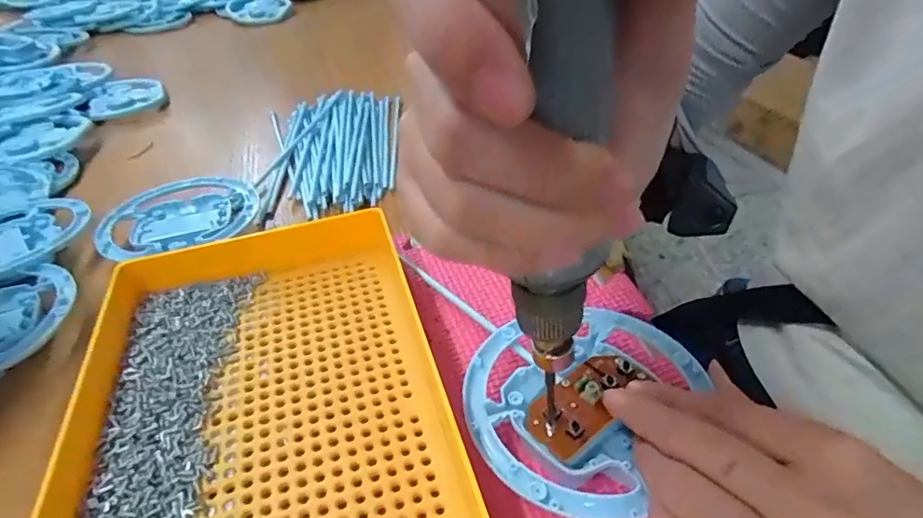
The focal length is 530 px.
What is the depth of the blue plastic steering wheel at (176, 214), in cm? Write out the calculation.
Edges: (94, 233), (259, 197)
True size ≈ 12.2 cm
Apparent size = sqrt((259 - 94)^2 + (233 - 197)^2) = 169 px
Depth = focal length * true size / apparent size = 530 * 12.2 / 169 = 38.3 cm
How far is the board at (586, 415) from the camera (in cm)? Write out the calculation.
Edges: (626, 357), (547, 450)
True size ≈ 5.2 cm
Apparent size = sqrt((626 - 547)^2 + (450 - 357)^2) = 122 px
Depth = focal length * true size / apparent size = 530 * 5.2 / 122 = 22.6 cm
